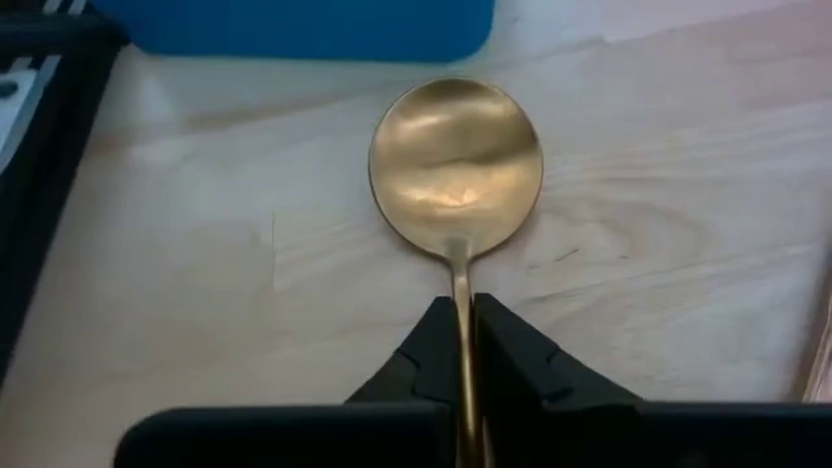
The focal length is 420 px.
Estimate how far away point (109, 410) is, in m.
0.105
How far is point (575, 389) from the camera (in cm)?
6.0
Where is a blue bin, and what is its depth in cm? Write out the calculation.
Position in the image: (365, 30)
Edges: (126, 30), (489, 30)
Apparent span = 489 − 126 = 363 px
True span ≈ 13.3 cm
Distance from the camera = focal length × true span ÷ apparent span = 420 × 13.3 ÷ 363 = 15.4 cm
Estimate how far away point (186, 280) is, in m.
0.119
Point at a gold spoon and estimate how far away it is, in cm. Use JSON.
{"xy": [455, 150], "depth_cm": 11.9}
